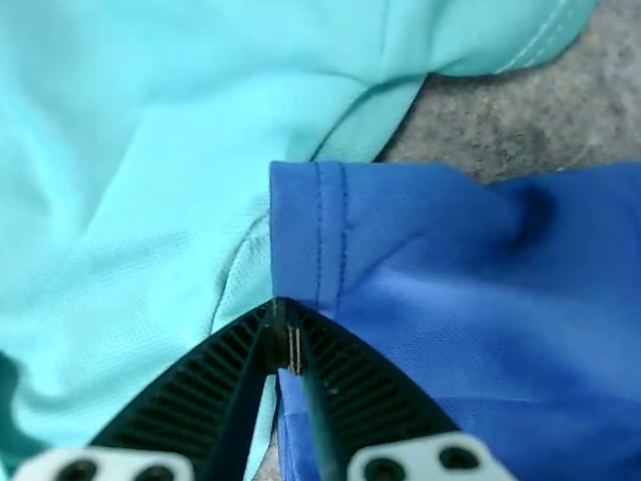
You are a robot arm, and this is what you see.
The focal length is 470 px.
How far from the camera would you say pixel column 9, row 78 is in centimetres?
11.2 centimeters
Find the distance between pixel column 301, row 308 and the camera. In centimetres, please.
12.2 centimeters
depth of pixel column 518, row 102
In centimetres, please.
12.6 centimeters
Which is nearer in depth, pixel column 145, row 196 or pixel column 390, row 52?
pixel column 390, row 52
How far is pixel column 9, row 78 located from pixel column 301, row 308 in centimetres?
9.2 centimeters
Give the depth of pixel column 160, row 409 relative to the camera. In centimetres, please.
8.9 centimeters
